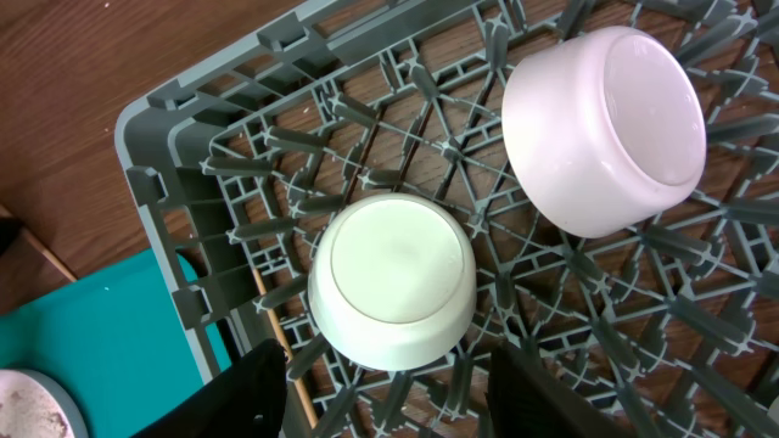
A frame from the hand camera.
Toward the white bowl near (393, 269) in the image: is the dish rack near (338, 110) moved up or down?
A) down B) up
A
Which sideways direction, as seen in the image, moves the gripper away from the dish rack near (338, 110)?
A) left B) right
B
